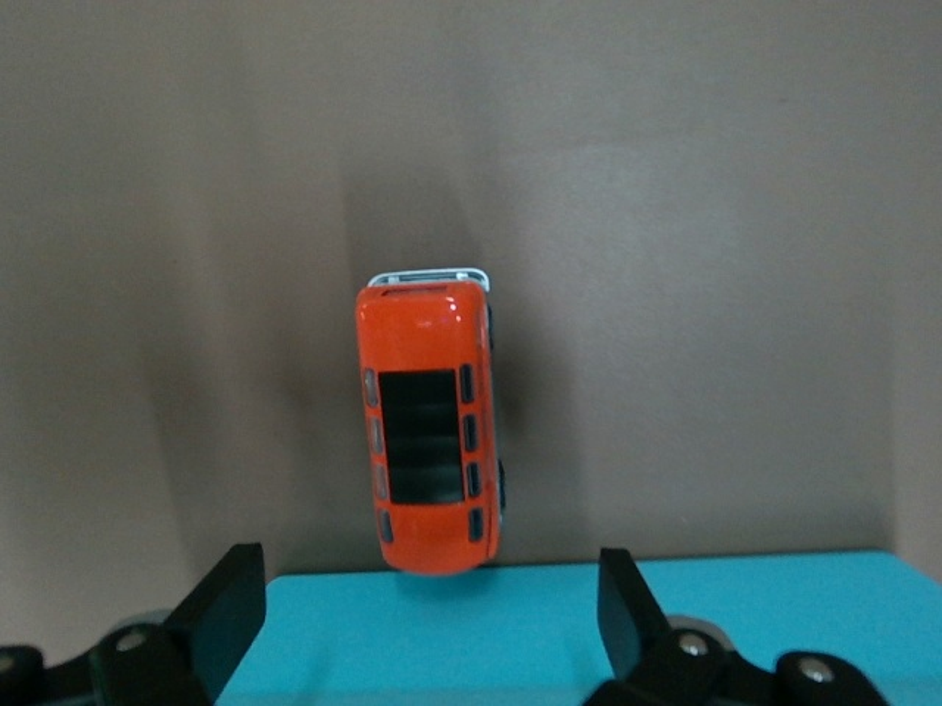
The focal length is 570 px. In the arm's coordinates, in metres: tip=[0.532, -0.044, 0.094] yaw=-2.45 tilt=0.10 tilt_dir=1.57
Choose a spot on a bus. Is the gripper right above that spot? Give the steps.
Bus: at (427, 440)
Spot straight below the gripper: (449, 504)
Error right in the picture ~ -0.007 m
Error up in the picture ~ 0.024 m
Picture right, in the arm's axes = (cos(yaw), sin(yaw)) = (cos(-2.45), sin(-2.45)) = (-0.770, -0.638)
Picture up, in the arm's axes = (-sin(yaw), cos(yaw)) = (0.638, -0.770)
Move = error right * picture right + error up * picture up = -0.007 * (-0.770, -0.638) + 0.024 * (0.638, -0.770) = (0.021, -0.014) m
Goal = tip + move = (0.532, -0.044) + (0.021, -0.014) = (0.553, -0.058) m
Length of the move = sqrt(0.021**2 + (-0.014)**2) = 0.025 m
Lined up (within 0.02 m)? 0.025 >= 0.02, so no
